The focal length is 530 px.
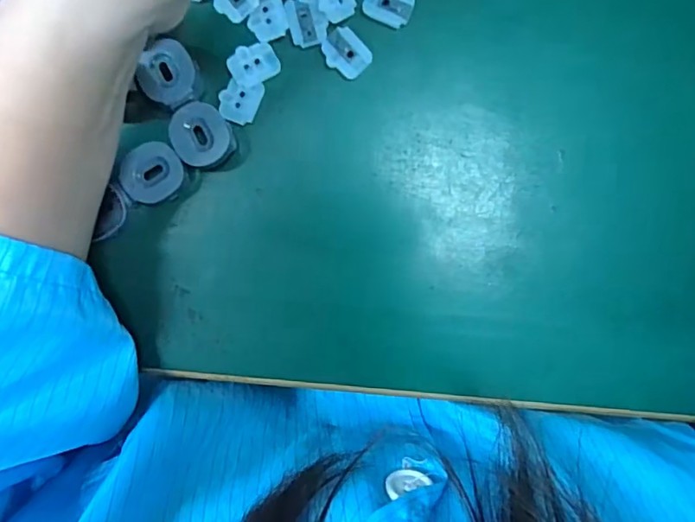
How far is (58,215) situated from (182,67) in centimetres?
8.6

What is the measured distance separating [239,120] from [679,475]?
0.762 ft

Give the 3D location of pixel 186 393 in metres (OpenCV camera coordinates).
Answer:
(-0.075, 0.062, 0.249)

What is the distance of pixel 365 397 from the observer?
0.953 feet

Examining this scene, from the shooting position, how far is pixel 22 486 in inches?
8.70

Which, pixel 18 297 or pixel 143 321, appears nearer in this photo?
pixel 18 297

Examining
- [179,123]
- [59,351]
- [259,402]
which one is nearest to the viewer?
[59,351]

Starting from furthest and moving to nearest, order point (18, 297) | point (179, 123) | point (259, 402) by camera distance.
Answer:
point (259, 402), point (179, 123), point (18, 297)

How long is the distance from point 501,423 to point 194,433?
0.462 ft

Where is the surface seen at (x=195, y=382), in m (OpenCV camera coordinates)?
(-0.075, 0.060, 0.263)

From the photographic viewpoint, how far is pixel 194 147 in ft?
0.774

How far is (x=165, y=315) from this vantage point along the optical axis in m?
0.254

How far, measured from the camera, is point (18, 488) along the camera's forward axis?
0.716 ft

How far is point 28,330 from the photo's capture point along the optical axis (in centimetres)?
19.4

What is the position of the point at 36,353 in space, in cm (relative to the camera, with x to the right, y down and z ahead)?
(-11.9, 3.5, 20.5)

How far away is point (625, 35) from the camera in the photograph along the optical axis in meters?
0.316

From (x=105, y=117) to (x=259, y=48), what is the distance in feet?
0.281

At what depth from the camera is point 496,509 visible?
0.207m

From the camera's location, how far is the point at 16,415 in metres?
0.212

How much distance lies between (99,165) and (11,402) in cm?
10.0

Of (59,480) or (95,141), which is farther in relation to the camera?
(59,480)

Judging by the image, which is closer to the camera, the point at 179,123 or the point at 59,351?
the point at 59,351

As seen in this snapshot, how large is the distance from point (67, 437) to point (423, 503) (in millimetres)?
140
